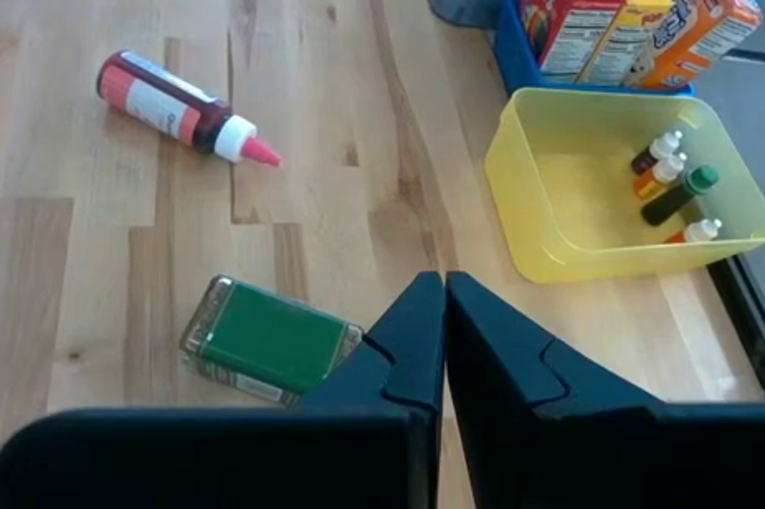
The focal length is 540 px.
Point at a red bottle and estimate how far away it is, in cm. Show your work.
Pixel: (139, 88)
Edges: (101, 68), (280, 161)
Size in the image = √((280 − 101)² + (161 − 68)²) = 202 px
True size ≈ 11.9 cm
Depth = focal length × true size ÷ size in the image = 540 × 11.9 ÷ 202 = 31.8 cm
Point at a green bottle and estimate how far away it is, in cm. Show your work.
Pixel: (661, 209)
Edges: (644, 219), (714, 170)
Size in the image = √((714 − 644)² + (219 − 170)²) = 85 px
True size ≈ 6.6 cm
Depth = focal length × true size ÷ size in the image = 540 × 6.6 ÷ 85 = 41.9 cm
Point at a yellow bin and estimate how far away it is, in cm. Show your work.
Pixel: (574, 134)
Edges: (493, 190), (744, 166)
Size in the image = √((744 − 493)² + (190 − 166)²) = 252 px
True size ≈ 18.9 cm
Depth = focal length × true size ÷ size in the image = 540 × 18.9 ÷ 252 = 40.5 cm
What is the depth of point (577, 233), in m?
0.406
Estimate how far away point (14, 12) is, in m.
0.364
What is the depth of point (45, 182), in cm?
31.2
